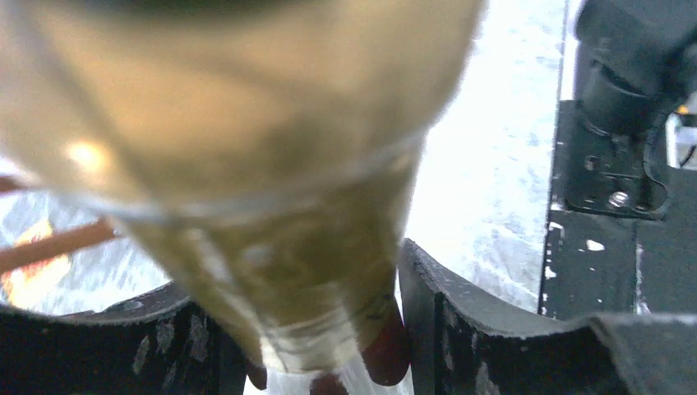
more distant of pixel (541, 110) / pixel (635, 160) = Pixel (541, 110)
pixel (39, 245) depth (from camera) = 286 mm
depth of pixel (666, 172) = 284 mm
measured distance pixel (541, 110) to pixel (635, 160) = 91 mm
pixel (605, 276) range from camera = 269 mm
